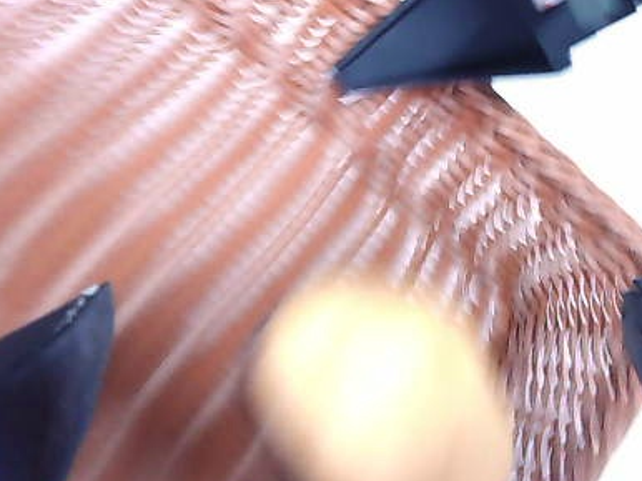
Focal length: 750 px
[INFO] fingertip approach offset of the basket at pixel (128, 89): 18.2 cm
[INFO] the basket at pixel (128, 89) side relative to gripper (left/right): left
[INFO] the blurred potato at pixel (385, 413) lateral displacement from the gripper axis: 0.2 cm to the right
